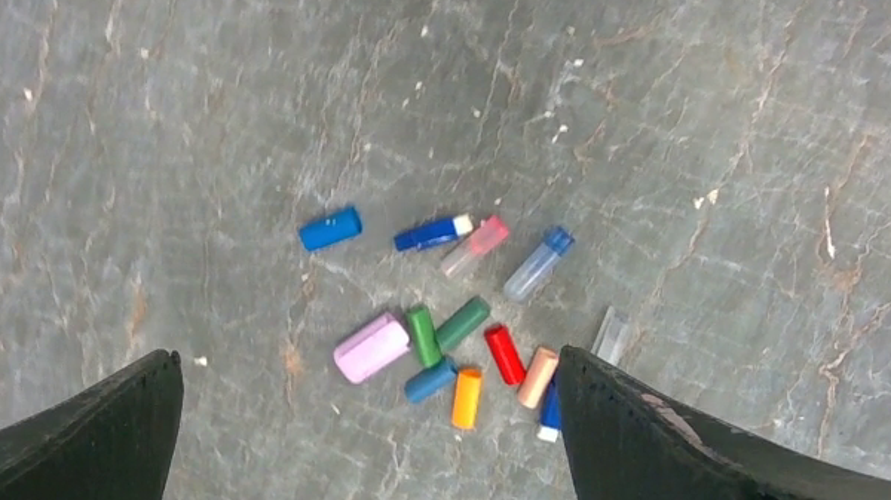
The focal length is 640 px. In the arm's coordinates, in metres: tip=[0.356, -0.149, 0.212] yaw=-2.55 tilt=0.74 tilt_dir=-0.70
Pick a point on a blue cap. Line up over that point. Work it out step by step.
Blue cap: at (560, 241)
Where the gripper would land: (459, 251)
Gap right in the picture ≈ 0.051 m
Gap up in the picture ≈ 0.007 m
Picture right, in the arm's axes = (cos(yaw), sin(yaw)) = (cos(-2.55), sin(-2.55)) = (-0.830, -0.558)
Picture up, in the arm's axes = (-sin(yaw), cos(yaw)) = (0.558, -0.830)
Move = gap right × picture right + gap up × picture up = 0.051 × (-0.830, -0.558) + 0.007 × (0.558, -0.830) = (-0.038, -0.034) m
Goal = tip + move = (0.356, -0.149) + (-0.038, -0.034) = (0.318, -0.183) m
Distance to move = √((-0.038)² + (-0.034)²) = 0.051 m
Lined up before moving (within 0.02 m)? 0.051 ≥ 0.02, so no
